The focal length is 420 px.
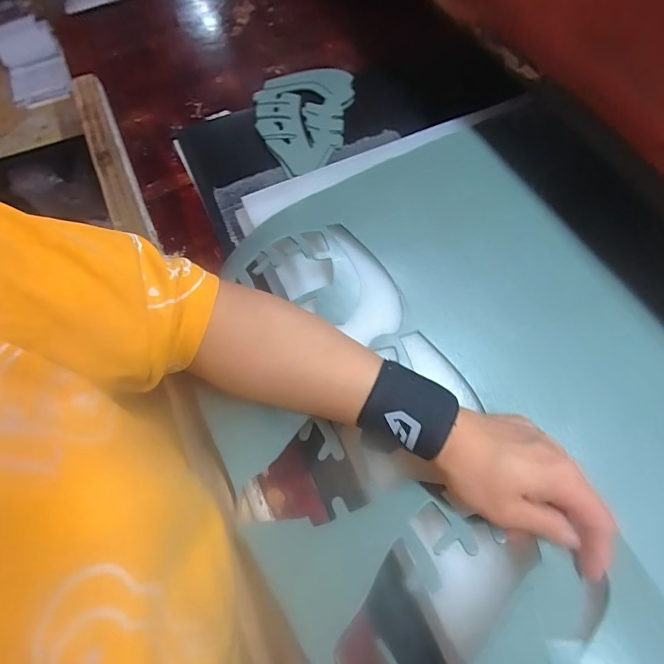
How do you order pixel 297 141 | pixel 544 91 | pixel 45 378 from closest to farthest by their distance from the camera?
pixel 45 378
pixel 544 91
pixel 297 141

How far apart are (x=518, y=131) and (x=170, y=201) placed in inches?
15.93

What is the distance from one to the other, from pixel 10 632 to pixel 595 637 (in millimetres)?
282

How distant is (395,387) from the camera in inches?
10.27

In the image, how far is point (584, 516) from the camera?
23.8 centimetres

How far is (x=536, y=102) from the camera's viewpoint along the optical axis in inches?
17.54

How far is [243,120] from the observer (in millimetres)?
539

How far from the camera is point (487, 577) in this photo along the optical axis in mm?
273

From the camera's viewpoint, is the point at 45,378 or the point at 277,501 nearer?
the point at 45,378

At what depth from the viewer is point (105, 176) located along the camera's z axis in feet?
1.598

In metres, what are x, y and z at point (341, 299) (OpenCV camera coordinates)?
(0.008, -0.028, 0.367)

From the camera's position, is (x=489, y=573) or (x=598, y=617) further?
(x=489, y=573)

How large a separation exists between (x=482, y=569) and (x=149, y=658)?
0.663ft

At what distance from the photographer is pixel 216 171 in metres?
0.506

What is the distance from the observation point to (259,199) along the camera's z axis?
0.440 m

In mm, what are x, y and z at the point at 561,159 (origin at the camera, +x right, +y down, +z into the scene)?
(248, -186, 451)

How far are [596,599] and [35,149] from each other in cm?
117.7

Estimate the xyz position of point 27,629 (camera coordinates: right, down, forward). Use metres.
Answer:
(-0.107, 0.104, 0.146)

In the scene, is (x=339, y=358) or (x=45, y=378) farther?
(x=339, y=358)

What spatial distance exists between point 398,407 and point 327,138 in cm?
37.9

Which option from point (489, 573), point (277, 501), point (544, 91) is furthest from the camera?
point (544, 91)

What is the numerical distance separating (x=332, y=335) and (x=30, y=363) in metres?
0.161

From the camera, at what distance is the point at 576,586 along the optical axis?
245mm
